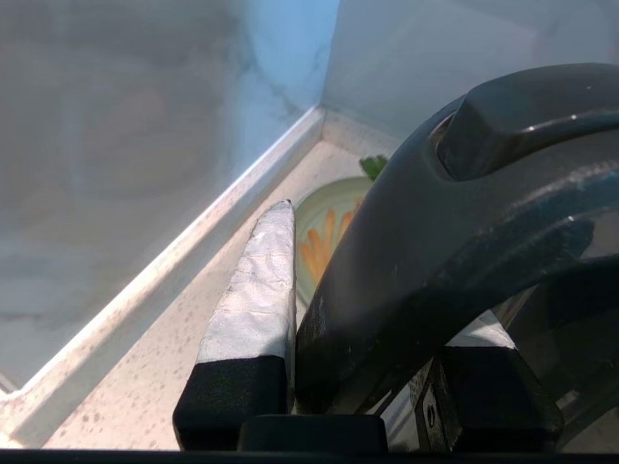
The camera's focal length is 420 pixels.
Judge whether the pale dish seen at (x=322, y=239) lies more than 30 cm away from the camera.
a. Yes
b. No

a

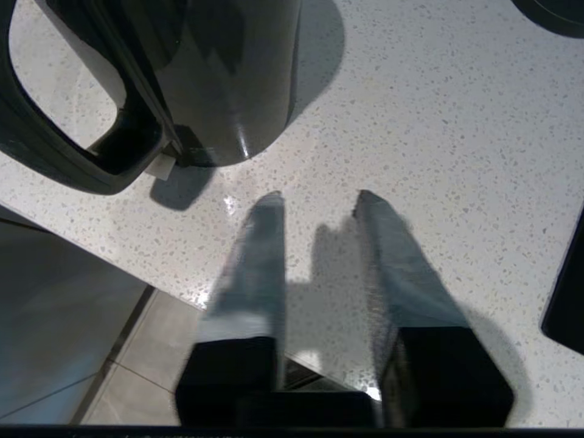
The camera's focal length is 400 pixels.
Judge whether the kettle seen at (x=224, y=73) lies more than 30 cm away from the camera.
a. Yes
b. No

b

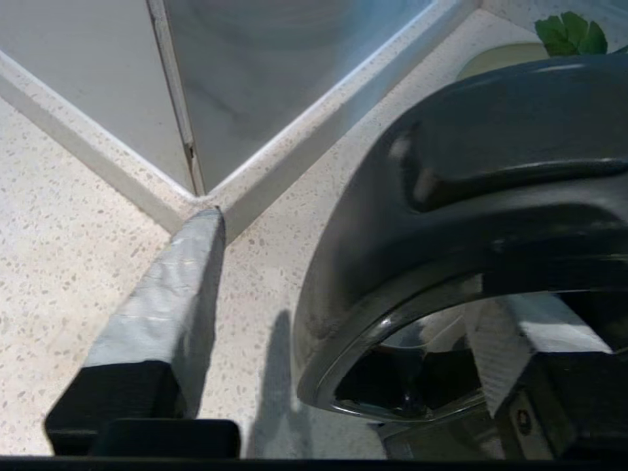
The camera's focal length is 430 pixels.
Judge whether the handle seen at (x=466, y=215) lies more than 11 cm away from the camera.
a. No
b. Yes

a

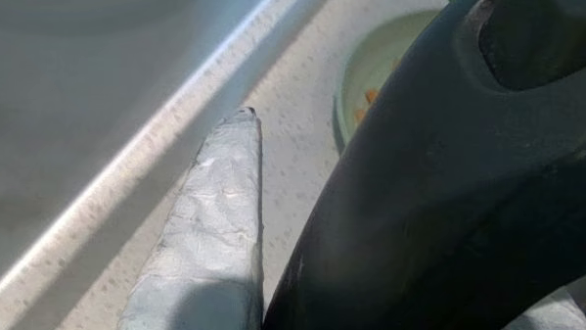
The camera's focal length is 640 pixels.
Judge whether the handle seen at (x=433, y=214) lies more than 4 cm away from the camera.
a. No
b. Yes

b

